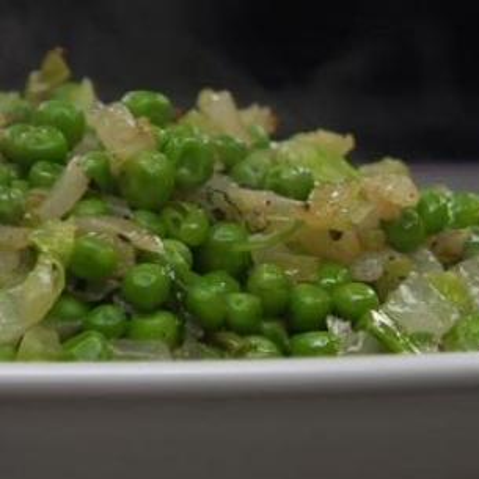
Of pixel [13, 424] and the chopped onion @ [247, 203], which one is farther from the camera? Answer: The chopped onion @ [247, 203].
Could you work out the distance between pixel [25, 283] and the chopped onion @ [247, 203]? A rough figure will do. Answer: Roughly 0.05 meters.
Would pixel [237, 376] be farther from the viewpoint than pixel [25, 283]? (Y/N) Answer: N.
